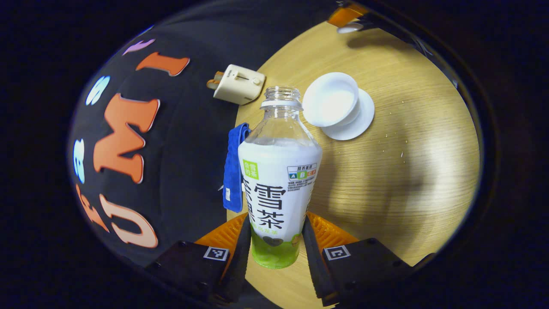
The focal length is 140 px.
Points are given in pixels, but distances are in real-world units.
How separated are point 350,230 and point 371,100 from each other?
0.201 m

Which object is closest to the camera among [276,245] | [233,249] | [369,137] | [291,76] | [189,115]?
[233,249]

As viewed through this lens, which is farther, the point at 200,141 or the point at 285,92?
the point at 200,141

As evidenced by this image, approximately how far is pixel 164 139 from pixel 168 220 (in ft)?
1.192

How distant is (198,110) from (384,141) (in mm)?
628

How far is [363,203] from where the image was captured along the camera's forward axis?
0.446ft

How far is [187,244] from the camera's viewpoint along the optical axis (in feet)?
0.197

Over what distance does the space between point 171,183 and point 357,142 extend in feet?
1.863

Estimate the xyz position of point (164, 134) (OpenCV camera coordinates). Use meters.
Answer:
(-0.433, -0.099, 0.397)

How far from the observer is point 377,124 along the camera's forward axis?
13.4 cm

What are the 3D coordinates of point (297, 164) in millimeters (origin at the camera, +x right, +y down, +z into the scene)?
(13, 5, 78)

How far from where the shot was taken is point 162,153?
0.390 m

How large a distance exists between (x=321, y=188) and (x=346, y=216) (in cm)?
6.3

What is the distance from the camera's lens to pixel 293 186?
0.084 metres

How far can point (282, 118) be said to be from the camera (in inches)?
3.68

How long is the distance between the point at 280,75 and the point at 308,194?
0.364 m

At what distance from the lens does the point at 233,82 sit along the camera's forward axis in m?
0.367

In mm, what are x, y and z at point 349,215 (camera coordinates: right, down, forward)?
(98, 87, 146)

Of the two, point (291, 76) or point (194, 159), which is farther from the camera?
point (194, 159)

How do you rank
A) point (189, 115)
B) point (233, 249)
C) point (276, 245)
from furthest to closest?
point (189, 115)
point (276, 245)
point (233, 249)

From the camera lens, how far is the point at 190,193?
0.437m

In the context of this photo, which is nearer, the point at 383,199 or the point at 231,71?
the point at 383,199

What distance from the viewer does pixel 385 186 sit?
0.386 feet
